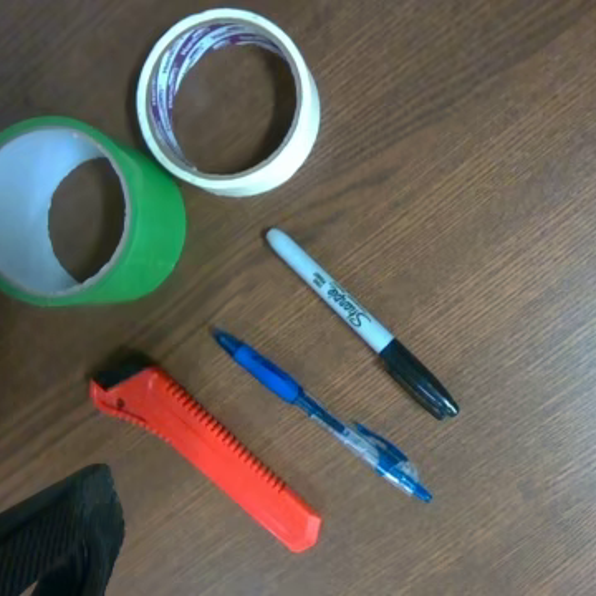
<question>When passing the orange box cutter over to the green tape roll at (43, 146), does the object travel leftward in the photo?</question>
<answer>yes</answer>
<question>From the camera's view, would pushing the orange box cutter on its right side make it slide toward the green tape roll at (43, 146)?</question>
<answer>yes</answer>
<question>If a horizontal line sweeps up the photo from its bottom edge, which would it touch first, the green tape roll at (43, 146) or the white tape roll at (224, 27)?</question>
<answer>the green tape roll</answer>
